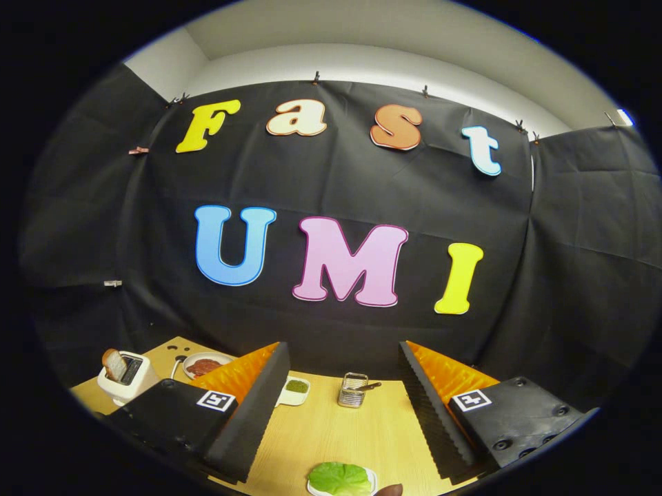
which nearer the small metal holder seen at (349, 393) vs point (446, 251):
The small metal holder seen at (349, 393).
which nearer point (354, 167) vs point (360, 395):
Point (360, 395).
which nearer point (201, 210) vs point (316, 381):
Point (316, 381).
the white plate seen at (212, 355) camera depth:
66.3cm.
range to point (447, 326):
70.8cm.
